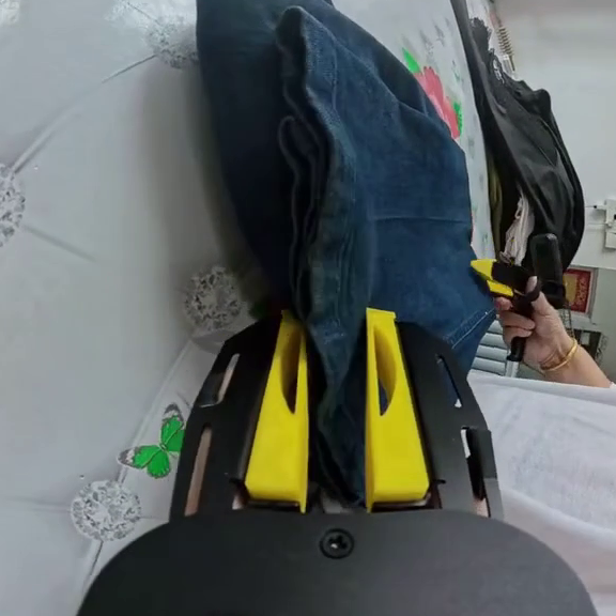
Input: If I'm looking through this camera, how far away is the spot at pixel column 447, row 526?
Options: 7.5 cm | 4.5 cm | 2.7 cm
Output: 4.5 cm
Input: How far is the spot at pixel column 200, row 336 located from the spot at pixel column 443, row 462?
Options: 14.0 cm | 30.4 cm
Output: 14.0 cm
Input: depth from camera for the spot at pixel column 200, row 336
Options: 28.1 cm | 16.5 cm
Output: 16.5 cm
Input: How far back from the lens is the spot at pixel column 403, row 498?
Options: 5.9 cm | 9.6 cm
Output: 5.9 cm
